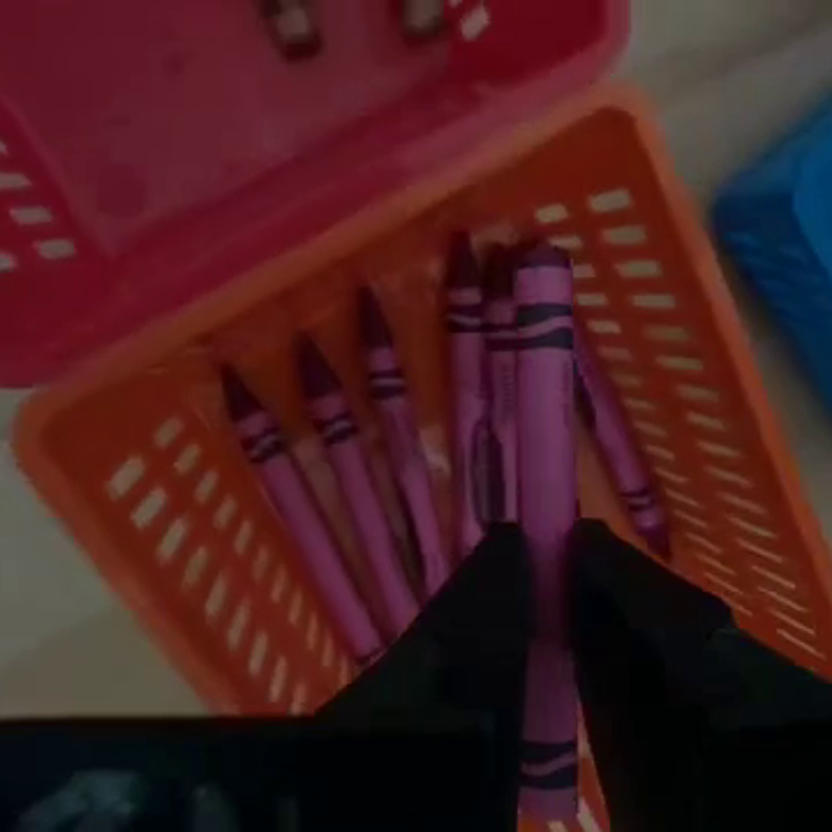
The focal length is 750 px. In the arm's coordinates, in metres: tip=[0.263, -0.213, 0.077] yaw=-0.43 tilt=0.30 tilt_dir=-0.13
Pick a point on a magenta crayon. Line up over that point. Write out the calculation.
Magenta crayon: pixel (541, 417)
Where the gripper would land: (441, 424)
Gap right in the picture ≈ -0.004 m
Gap up in the picture ≈ 0.022 m
Picture right, in the arm's axes = (cos(yaw), sin(yaw)) = (cos(-0.43), sin(-0.43)) = (0.909, -0.417)
Picture up, in the arm's axes = (-sin(yaw), cos(yaw)) = (0.417, 0.909)
Move = gap right * picture right + gap up * picture up = -0.004 * (0.909, -0.417) + 0.022 * (0.417, 0.909) = (0.006, 0.022) m
Target = tip + move = (0.263, -0.213) + (0.006, 0.022) = (0.269, -0.191) m
Distance to move = sqrt(0.006^2 + 0.022^2) = 0.023 m
Lined up before moving (within 0.02 m)? 0.023 >= 0.02, so no
